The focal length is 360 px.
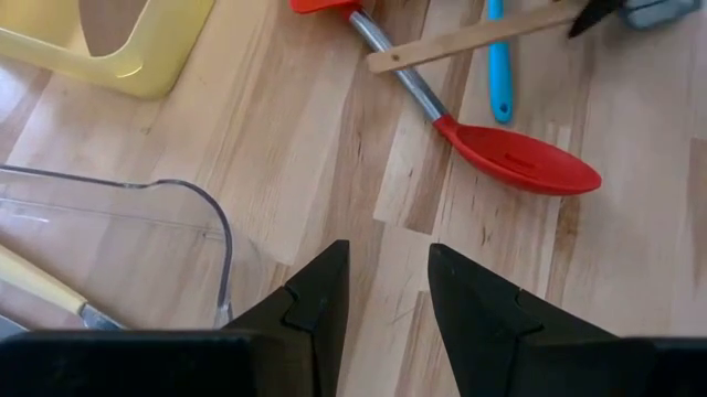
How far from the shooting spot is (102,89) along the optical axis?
0.272 m

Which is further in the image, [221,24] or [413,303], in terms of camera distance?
[221,24]

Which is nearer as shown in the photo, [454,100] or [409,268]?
[409,268]

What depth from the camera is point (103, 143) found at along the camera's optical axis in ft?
0.863

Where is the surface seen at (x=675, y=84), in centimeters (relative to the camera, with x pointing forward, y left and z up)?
(29.3, -26.5, 9.8)

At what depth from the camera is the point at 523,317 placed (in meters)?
0.063

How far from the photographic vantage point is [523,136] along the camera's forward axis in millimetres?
269

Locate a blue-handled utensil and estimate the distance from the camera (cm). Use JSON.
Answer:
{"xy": [498, 66], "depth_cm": 27.5}

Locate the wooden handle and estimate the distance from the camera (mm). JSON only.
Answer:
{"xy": [476, 40], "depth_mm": 274}

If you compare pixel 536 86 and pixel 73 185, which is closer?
pixel 73 185

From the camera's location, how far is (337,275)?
0.271 feet

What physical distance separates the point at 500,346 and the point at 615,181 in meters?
0.277

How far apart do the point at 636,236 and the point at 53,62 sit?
42.8cm

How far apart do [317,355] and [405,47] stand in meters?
0.255

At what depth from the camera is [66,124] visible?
10.43 inches

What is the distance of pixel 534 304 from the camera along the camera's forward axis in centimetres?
6.8

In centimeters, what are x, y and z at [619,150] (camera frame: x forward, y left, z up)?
(27.9, -20.8, 4.1)

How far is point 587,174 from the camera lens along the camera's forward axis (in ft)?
0.754

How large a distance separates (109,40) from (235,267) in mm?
193
